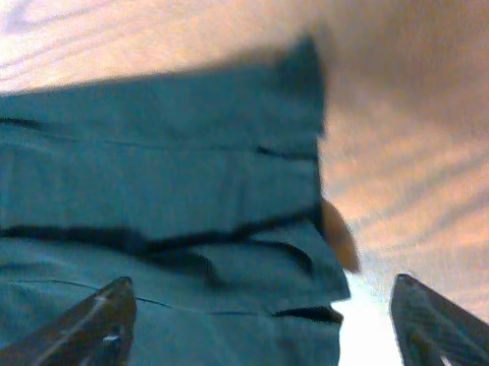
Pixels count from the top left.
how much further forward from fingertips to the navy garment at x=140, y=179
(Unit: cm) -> 15.9 centimeters
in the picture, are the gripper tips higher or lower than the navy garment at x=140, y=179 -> Lower
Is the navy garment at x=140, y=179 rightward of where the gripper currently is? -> Nope
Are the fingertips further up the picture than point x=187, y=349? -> Yep
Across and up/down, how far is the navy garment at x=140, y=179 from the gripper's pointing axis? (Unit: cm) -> 9.4 centimeters to the left, 3.3 centimeters down
